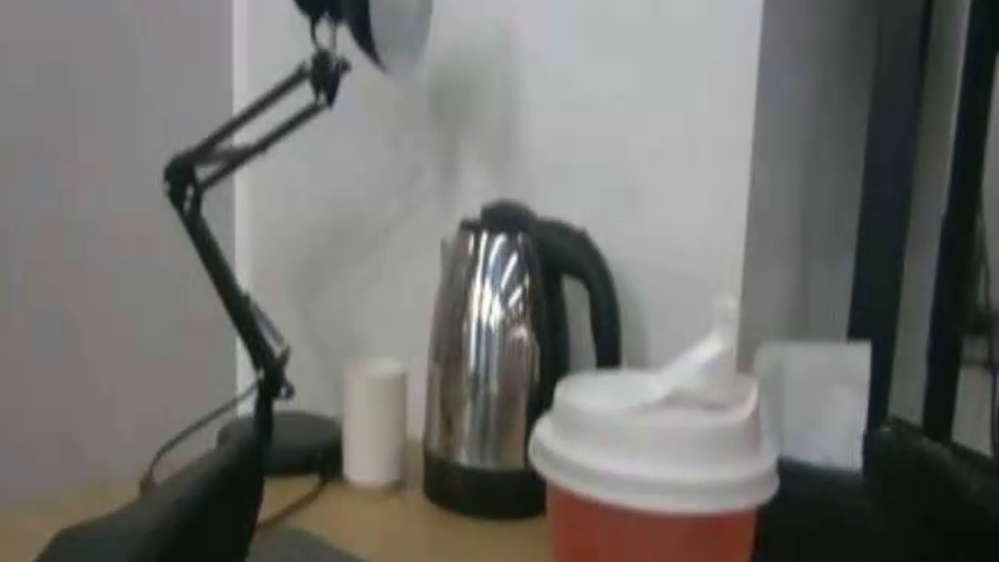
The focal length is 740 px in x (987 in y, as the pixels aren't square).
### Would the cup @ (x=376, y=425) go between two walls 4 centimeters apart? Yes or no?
no

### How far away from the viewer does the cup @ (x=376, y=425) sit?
0.80 meters

